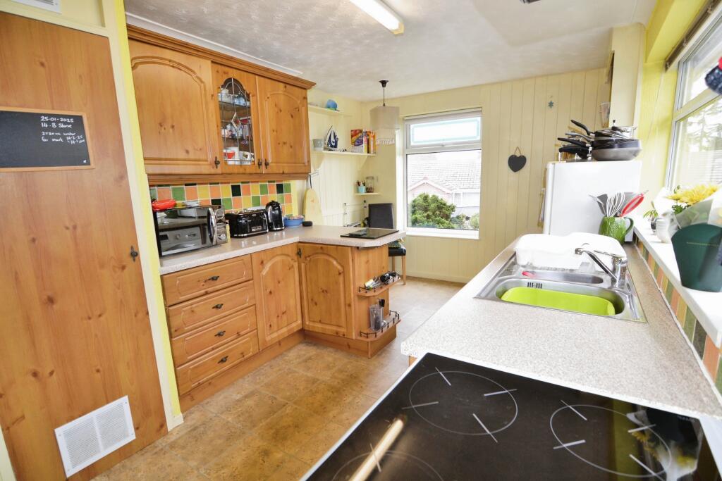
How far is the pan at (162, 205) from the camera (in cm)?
202.6
